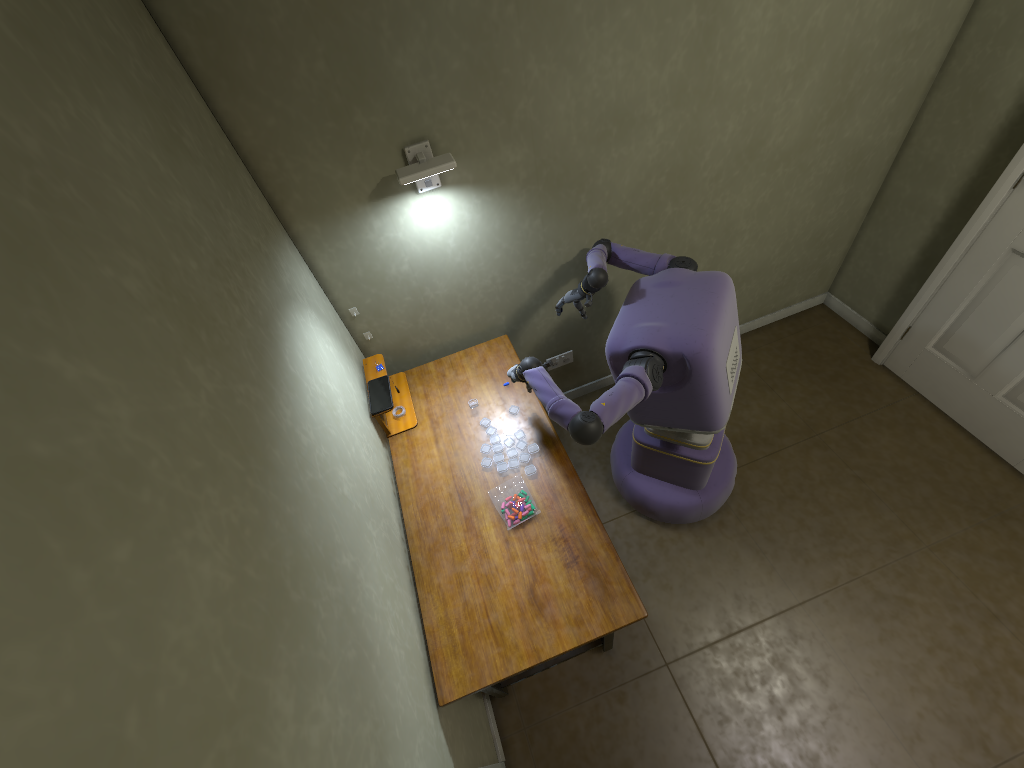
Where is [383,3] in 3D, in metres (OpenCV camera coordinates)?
(-0.321, -0.950, 1.101)

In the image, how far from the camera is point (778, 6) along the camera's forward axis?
4.644 feet

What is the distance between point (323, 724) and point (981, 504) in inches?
103.11

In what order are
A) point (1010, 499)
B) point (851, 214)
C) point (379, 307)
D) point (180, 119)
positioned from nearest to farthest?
1. point (180, 119)
2. point (379, 307)
3. point (1010, 499)
4. point (851, 214)

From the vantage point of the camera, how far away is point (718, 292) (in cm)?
139.4

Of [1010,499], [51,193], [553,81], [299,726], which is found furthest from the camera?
[1010,499]

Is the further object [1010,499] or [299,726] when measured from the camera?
[1010,499]

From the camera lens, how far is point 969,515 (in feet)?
6.171

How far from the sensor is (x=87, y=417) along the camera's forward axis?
450mm

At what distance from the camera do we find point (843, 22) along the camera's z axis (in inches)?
59.98

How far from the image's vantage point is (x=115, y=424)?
0.481m

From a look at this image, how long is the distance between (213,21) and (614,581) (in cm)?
173.0

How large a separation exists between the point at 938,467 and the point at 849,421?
1.239 feet

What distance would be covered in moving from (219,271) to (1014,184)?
2.583 meters

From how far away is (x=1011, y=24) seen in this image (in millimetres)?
1560

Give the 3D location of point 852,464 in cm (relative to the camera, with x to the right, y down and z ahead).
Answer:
(161.7, 38.2, 209.4)

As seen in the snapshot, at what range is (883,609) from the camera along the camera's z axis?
5.661 ft

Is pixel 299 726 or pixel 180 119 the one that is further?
pixel 180 119

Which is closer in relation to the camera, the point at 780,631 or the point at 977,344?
the point at 780,631

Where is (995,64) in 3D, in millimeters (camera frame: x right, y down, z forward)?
(1794, -1185, 1635)

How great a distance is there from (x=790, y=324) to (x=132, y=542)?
309.0 centimetres

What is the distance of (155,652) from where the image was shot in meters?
0.428

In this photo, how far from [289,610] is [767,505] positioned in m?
2.057
